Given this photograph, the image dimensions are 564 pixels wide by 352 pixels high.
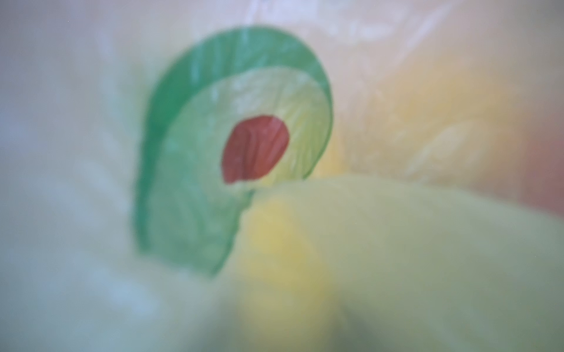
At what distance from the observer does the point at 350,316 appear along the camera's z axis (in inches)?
2.60

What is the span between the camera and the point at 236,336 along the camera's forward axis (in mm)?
80

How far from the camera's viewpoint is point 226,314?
67 millimetres

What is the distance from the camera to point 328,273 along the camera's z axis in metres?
0.114

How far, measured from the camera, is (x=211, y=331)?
0.061m

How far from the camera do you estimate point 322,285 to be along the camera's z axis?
0.355 ft

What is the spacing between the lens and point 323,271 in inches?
4.49
